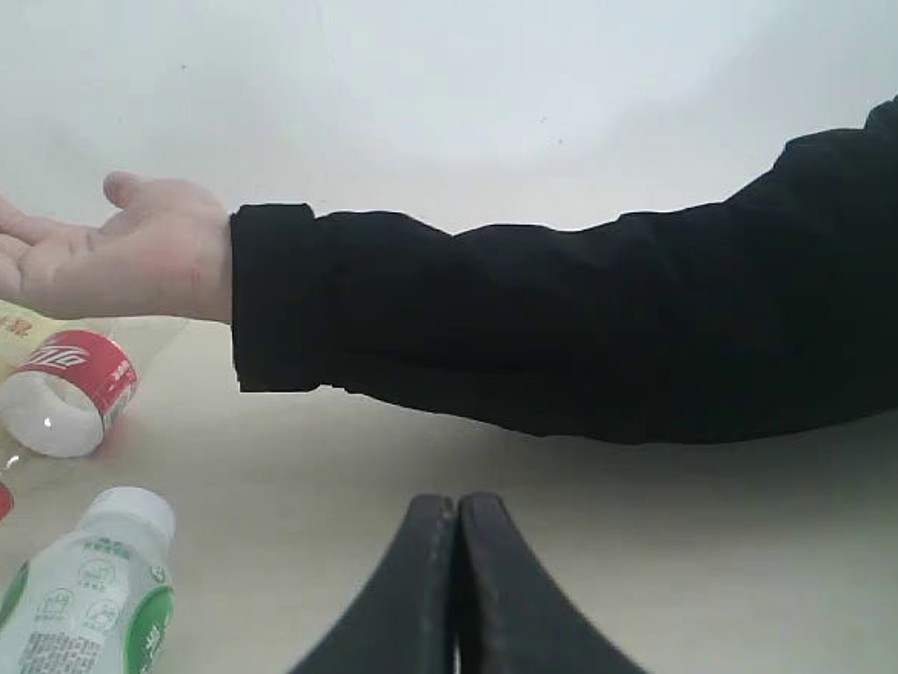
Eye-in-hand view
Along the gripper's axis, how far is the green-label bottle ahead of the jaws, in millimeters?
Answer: 114 mm
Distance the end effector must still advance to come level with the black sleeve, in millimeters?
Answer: 190 mm
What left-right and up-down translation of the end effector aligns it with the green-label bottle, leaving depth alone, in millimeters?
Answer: left by 130 mm, down by 114 mm
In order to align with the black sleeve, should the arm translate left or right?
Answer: right
